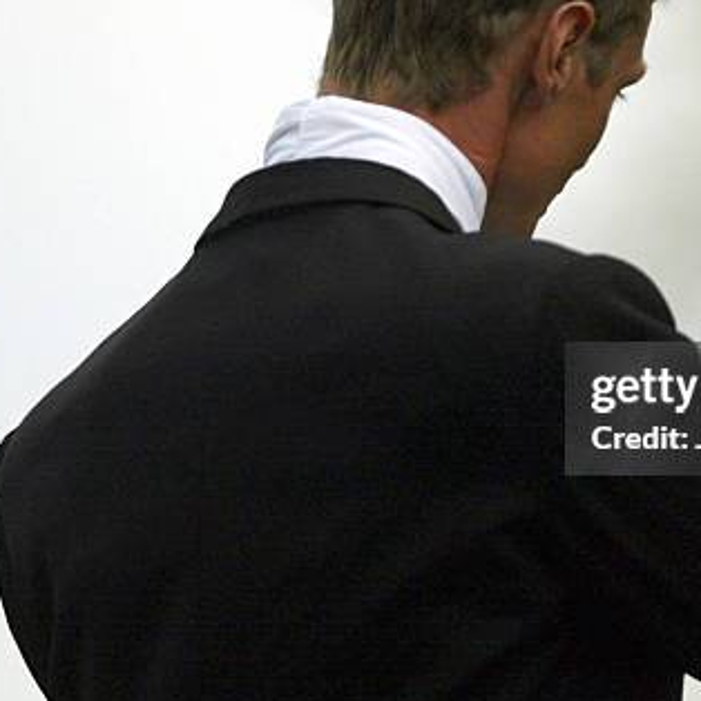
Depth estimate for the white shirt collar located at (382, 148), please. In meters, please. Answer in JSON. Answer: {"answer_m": 2.090}
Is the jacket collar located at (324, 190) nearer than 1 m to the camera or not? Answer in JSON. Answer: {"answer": false}
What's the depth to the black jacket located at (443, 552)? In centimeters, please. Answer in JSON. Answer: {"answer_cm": 194.9}
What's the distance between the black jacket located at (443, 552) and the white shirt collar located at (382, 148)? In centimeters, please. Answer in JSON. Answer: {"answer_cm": 25.6}
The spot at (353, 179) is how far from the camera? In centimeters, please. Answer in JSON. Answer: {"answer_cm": 207.9}
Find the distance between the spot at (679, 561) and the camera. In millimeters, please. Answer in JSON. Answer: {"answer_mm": 1952}
